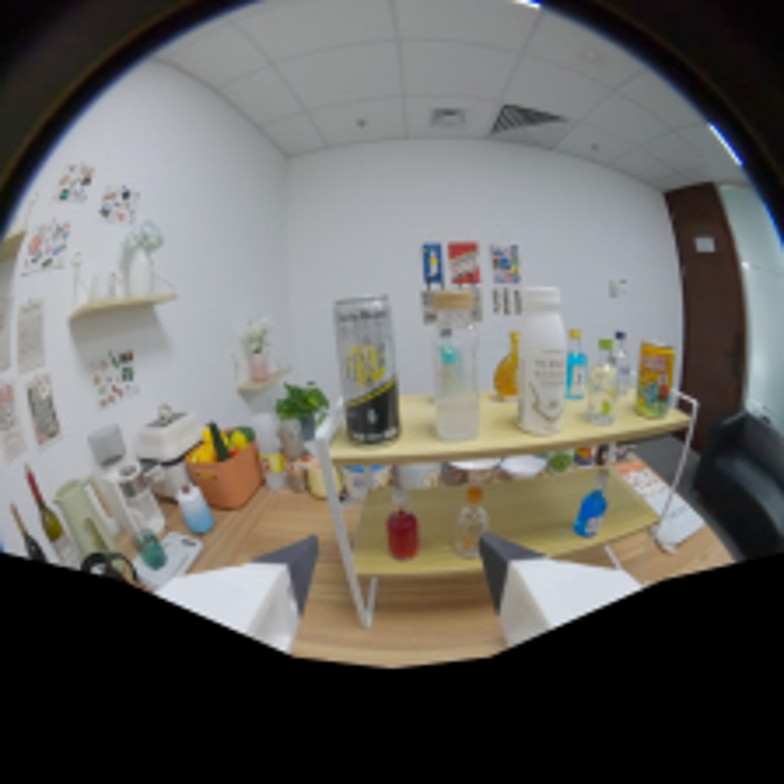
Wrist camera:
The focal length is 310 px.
[request] Which direction, right or left from the camera's perspective, does the green plant travel if someone pushes it directly toward the white bottle at x=544, y=362?
[reply] right
[request] Sorting detections by x ascending, would the orange basket at x=229, y=477 come after or before an object sitting exactly at the image centre?
[reply] before
[request] To help a person at the camera spot the small red bottle at x=404, y=530, should I tell them it's left or right of the white bottle at x=544, y=362?
[reply] left
[request] Moving straight at a fixed speed, which of the green plant or the white bottle at x=544, y=362 would take the camera more seconds to touch?
[reply] the green plant
